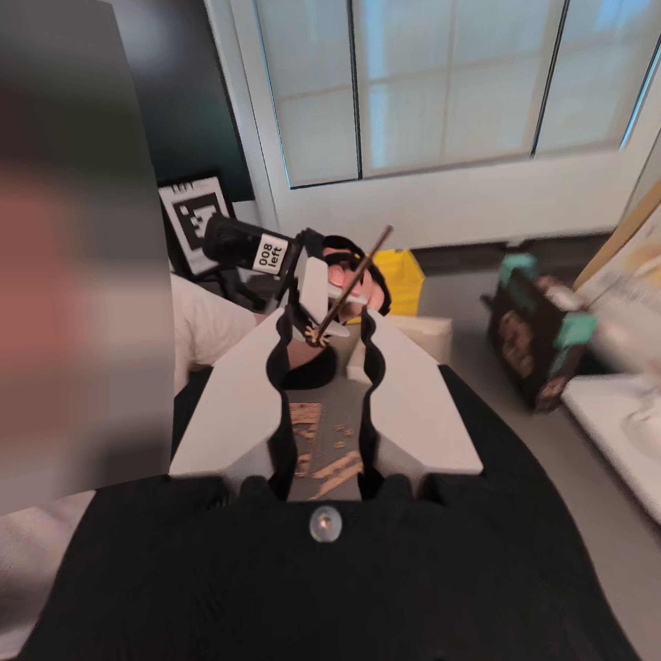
closest to cam between the spot at pixel (655,617) and the spot at pixel (293,127)?
Options: the spot at pixel (293,127) | the spot at pixel (655,617)
the spot at pixel (655,617)
Which is at a greater distance from the camera, the spot at pixel (458,14) or the spot at pixel (452,397)?
Options: the spot at pixel (452,397) | the spot at pixel (458,14)
the spot at pixel (458,14)
Between the spot at pixel (182,88) and the spot at pixel (606,159), which is nearer the lens?
Options: the spot at pixel (606,159) | the spot at pixel (182,88)
the spot at pixel (182,88)
Is the spot at pixel (565,270) in excess of 1.1 m from the lens?
Options: Yes | No
Yes
Taking depth into account, what's the distance between the spot at pixel (293,127) and the spot at pixel (655,617)?
Options: 3.14 m | 6.41 m
3.14 m
If you measured straight from the spot at pixel (565,270) to the spot at pixel (606,159) with a ruler, what would you get?
Options: 0.65 m | 1.13 m | 0.37 m
1.13 m
